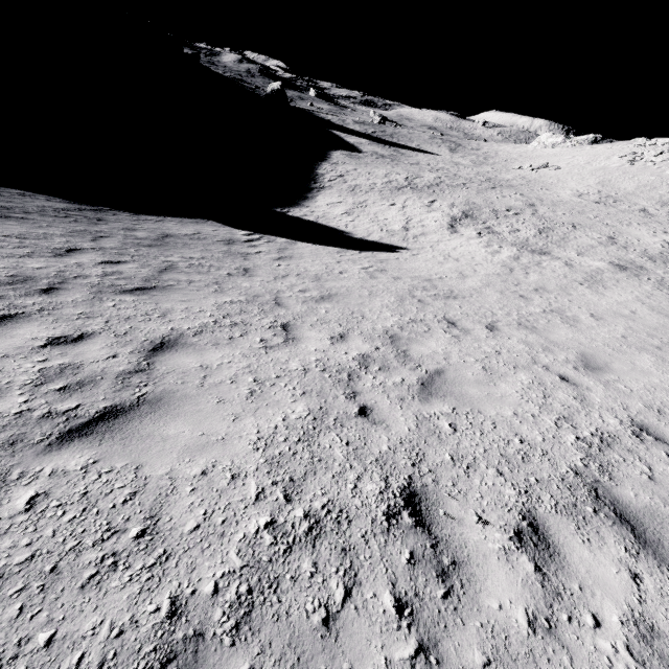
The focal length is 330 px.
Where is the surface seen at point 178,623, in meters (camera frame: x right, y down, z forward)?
(-0.91, 1.68, 1.95)

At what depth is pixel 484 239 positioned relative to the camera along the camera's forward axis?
1852cm

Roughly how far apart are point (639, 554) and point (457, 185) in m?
34.1

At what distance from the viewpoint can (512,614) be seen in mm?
2354

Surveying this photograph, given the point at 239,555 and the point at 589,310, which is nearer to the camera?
the point at 239,555

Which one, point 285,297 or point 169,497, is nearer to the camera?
point 169,497

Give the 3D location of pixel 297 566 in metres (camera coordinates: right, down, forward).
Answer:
(-0.26, 1.64, 2.37)

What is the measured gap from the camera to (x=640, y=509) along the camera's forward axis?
11.3 ft

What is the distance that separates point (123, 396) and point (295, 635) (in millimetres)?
2900

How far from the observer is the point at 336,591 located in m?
2.27

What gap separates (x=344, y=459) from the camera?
135 inches

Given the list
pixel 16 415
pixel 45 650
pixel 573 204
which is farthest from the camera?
pixel 573 204

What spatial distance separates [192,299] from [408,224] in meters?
17.1

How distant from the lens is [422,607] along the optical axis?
89.9 inches

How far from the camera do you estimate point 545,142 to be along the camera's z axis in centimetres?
6025

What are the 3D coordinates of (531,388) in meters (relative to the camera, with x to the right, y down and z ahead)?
(3.25, 0.89, 5.51)

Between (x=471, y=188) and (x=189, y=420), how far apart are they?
33808mm

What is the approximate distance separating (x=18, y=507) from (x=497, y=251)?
1850 centimetres

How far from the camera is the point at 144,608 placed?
6.50 ft

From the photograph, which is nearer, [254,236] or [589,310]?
[589,310]

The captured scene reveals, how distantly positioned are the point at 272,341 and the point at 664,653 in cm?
525

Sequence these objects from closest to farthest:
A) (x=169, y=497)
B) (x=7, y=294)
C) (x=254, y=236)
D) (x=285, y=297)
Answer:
1. (x=169, y=497)
2. (x=7, y=294)
3. (x=285, y=297)
4. (x=254, y=236)

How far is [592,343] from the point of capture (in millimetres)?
7973
